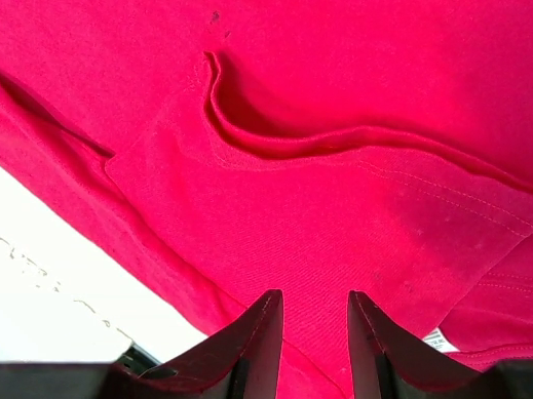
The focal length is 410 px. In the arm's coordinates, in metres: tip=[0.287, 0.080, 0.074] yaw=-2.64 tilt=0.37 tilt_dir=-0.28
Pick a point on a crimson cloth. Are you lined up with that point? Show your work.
Crimson cloth: pixel (434, 156)
Where the gripper would land: (351, 210)
Error right in the image: about 0.037 m
Error up in the image: about 0.034 m
Image right, in the arm's axes = (cos(yaw), sin(yaw)) = (cos(-2.64), sin(-2.64)) = (-0.877, -0.481)
Image up, in the arm's axes = (-sin(yaw), cos(yaw)) = (0.481, -0.877)
Move = error right * image right + error up * image up = 0.037 * (-0.877, -0.481) + 0.034 * (0.481, -0.877) = (-0.016, -0.048) m
Target = tip + move = (0.287, 0.080) + (-0.016, -0.048) = (0.271, 0.032) m
Distance to move = sqrt((-0.016)^2 + (-0.048)^2) = 0.051 m
Lined up (within 0.02 m)? 0.051 >= 0.02, so no
